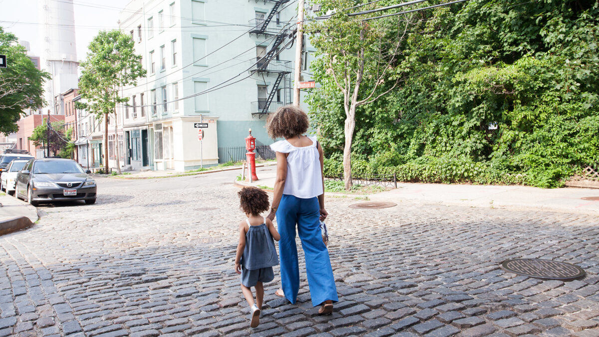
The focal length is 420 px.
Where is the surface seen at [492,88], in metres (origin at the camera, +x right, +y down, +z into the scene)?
(5.81, -2.42, 12.72)

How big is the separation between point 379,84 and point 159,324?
13.2 meters

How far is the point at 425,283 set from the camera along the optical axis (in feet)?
14.5

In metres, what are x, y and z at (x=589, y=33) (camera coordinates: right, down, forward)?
(7.71, -3.59, 11.24)

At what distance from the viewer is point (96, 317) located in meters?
3.69

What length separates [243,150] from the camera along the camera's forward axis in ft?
110

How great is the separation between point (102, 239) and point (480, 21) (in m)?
13.1

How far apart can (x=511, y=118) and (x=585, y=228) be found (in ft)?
21.7

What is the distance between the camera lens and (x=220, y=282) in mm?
4629

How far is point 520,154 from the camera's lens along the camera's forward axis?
1254 cm

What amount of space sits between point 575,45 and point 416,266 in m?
9.98

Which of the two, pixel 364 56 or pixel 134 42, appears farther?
pixel 134 42

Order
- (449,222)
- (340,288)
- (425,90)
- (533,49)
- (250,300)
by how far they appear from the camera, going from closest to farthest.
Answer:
1. (250,300)
2. (340,288)
3. (449,222)
4. (533,49)
5. (425,90)

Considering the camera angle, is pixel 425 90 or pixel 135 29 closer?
pixel 425 90

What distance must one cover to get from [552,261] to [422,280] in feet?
5.85

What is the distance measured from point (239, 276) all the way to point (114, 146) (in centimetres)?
4199

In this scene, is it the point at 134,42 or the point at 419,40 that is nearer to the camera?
the point at 419,40

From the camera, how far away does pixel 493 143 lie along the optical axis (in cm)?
1382

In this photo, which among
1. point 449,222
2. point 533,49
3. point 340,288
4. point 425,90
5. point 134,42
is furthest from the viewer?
point 134,42

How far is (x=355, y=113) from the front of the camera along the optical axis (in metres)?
16.4

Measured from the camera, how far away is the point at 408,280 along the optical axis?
452cm

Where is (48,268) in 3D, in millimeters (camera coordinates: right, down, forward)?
(-3137, 1252, 5281)

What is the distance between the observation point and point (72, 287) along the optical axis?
14.9 ft
